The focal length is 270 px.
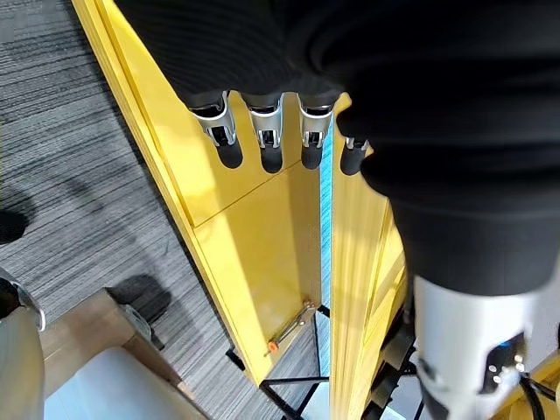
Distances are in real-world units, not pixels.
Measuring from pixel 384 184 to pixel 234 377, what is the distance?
3.881ft

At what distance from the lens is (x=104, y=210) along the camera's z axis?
541mm

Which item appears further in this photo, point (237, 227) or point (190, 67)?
point (237, 227)

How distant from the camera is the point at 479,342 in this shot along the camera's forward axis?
6.6cm

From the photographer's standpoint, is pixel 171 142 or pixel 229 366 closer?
pixel 171 142

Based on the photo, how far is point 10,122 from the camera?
0.420 m

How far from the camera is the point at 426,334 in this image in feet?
0.244

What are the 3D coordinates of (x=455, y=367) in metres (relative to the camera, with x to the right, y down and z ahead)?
(0.045, 0.038, 0.073)

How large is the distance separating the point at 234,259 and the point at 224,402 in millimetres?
780

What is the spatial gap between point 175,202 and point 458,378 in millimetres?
443

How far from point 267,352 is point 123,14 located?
0.918m

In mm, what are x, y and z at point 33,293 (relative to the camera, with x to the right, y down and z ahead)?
(-456, 123, 495)

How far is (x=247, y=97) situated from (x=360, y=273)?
0.173 metres

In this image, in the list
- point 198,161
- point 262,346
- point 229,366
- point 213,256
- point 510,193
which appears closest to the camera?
point 510,193

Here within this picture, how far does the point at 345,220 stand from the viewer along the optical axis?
8.24 inches

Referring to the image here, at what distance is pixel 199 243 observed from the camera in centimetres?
50.4

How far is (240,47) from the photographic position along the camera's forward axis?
0.064m

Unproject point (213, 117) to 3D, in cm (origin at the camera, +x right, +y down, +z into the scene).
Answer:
(-3.1, -4.7, 12.0)

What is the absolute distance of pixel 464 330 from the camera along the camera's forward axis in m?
0.066

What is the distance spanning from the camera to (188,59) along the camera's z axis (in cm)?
7.0

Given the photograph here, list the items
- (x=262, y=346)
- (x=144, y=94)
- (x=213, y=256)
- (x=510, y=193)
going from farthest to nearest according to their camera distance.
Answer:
(x=262, y=346)
(x=213, y=256)
(x=144, y=94)
(x=510, y=193)

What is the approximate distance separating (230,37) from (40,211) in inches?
23.37

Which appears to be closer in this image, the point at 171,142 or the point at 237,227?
the point at 171,142
